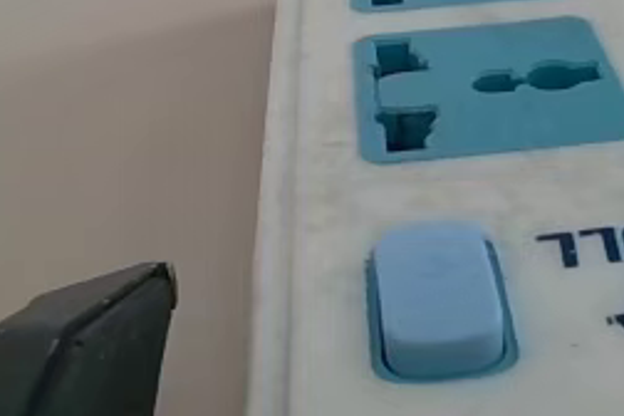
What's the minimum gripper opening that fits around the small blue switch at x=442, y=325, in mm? about 11 millimetres
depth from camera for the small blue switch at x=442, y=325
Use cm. about 8.1 centimetres
